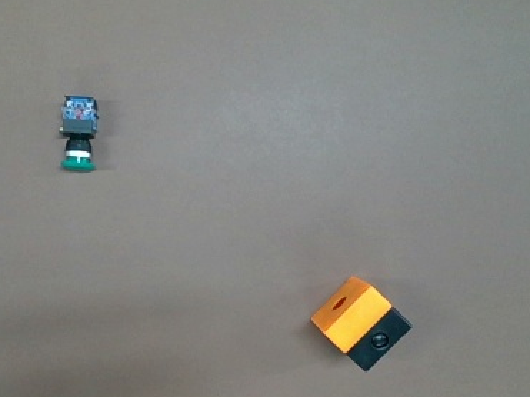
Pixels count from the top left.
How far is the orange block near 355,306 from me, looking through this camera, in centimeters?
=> 58.5 centimeters
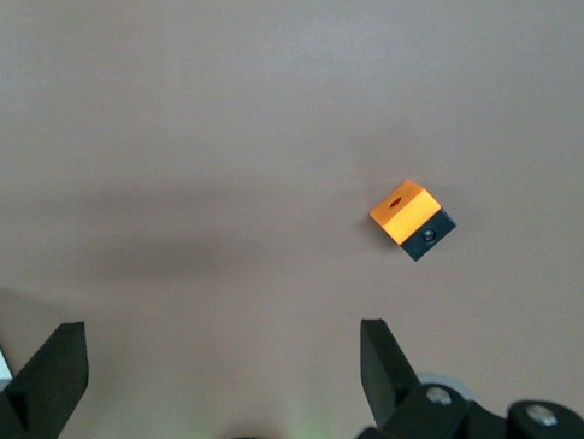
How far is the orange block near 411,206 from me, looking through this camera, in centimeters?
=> 58.6 centimeters
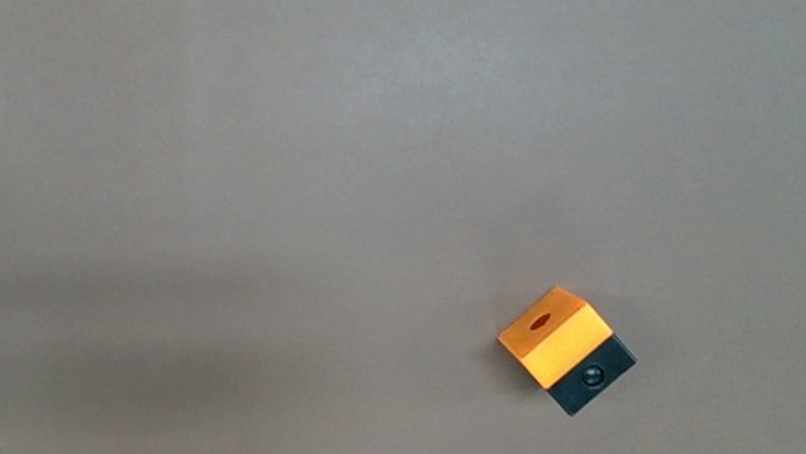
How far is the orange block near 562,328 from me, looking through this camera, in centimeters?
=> 57.5 centimeters
